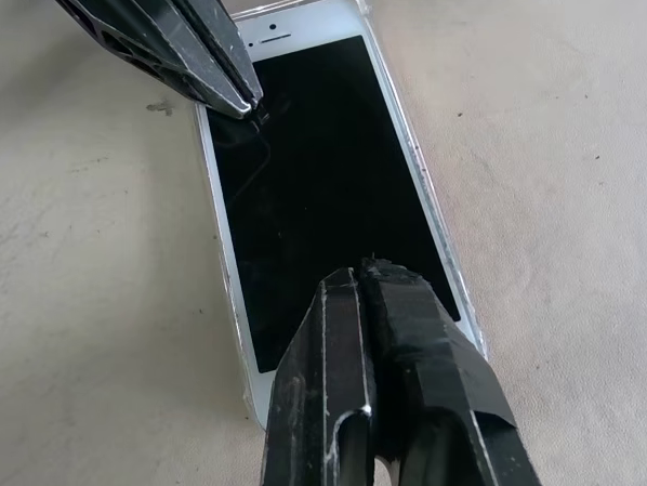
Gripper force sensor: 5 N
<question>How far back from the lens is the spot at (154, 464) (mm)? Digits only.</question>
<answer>99</answer>
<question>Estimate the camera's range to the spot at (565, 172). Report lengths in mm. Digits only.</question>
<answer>120</answer>
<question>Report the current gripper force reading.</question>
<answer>The gripper force sensor reads 5 N.</answer>
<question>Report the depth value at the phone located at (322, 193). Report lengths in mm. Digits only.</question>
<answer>113</answer>
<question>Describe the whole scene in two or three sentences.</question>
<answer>A white phone with a dark screen lies face up in a clear case on a pale beige surface marked with small specks and smudges. Black gripper jaws reach in from the bottom of the view, and another dark, scuffed pair of jaws reaches in from the top left.</answer>
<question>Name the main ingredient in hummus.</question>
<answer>Chickpeas</answer>
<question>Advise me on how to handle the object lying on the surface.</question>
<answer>Grip the phone gently by the edges of its case and avoid pressing on the glass screen.</answer>
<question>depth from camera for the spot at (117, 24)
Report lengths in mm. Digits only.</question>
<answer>99</answer>
